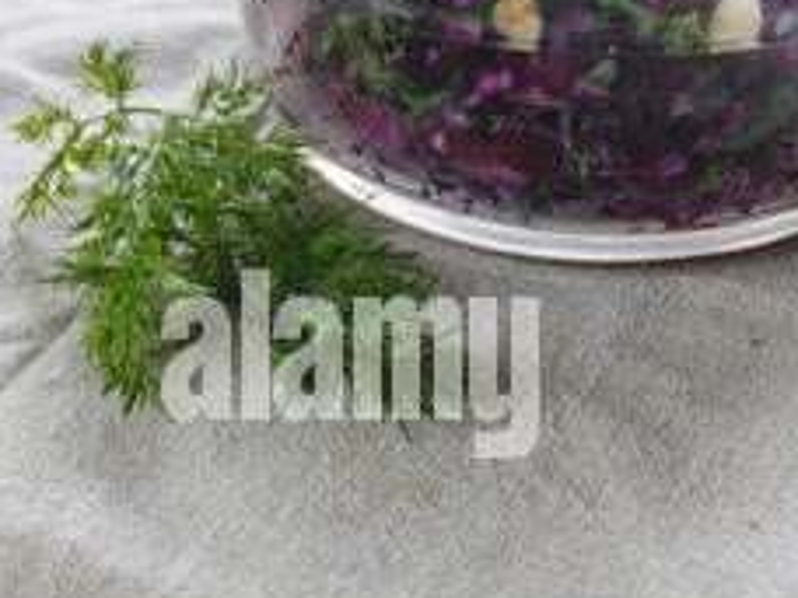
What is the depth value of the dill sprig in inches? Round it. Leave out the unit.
24
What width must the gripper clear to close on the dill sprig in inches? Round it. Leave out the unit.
3
